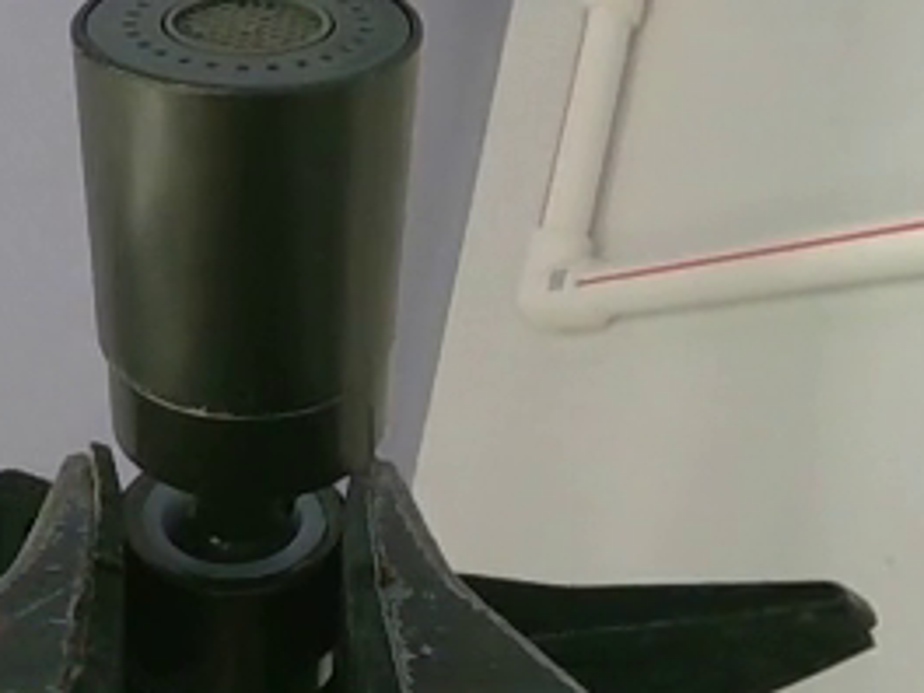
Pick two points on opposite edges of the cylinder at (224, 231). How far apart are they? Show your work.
Actual size ≈ 2.5 cm
Endpoints: (92, 231), (400, 231)
Size in pixels = 400 − 92 = 308 px
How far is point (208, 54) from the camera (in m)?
0.104
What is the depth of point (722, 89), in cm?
65.8
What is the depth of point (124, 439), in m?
0.123
